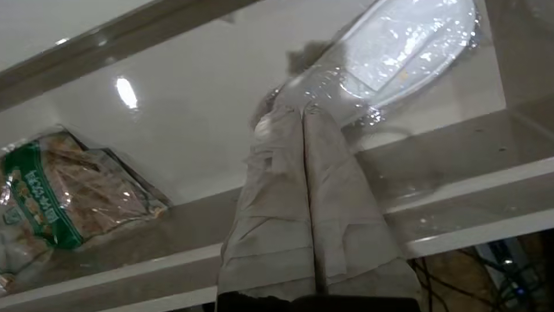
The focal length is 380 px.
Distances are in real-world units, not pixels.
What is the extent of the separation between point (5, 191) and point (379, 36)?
0.592 meters

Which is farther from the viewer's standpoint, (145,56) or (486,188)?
(145,56)

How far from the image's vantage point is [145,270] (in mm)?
469

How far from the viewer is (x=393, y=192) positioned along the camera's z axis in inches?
16.12

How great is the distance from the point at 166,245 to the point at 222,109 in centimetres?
20.4

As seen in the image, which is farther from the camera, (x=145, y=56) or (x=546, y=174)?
(x=145, y=56)

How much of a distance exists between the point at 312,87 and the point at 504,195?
0.745ft

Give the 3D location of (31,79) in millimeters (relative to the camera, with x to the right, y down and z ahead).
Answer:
(-381, -118, 557)

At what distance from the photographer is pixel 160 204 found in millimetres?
599

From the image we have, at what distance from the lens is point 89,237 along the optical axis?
1.907 feet

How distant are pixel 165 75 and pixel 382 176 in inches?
12.99

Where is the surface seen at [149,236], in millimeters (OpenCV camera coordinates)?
(-187, 117, 545)

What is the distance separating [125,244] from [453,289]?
2.917 feet

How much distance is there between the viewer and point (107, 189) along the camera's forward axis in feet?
1.857

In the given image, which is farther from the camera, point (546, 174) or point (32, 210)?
point (32, 210)

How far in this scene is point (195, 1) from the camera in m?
0.481

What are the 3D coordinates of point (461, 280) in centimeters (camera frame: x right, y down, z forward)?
(49.8, 33.6, 102.6)

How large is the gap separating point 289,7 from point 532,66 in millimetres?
285

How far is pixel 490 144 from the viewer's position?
42.6 centimetres

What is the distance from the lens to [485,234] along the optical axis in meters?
0.332

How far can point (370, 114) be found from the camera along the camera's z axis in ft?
1.579
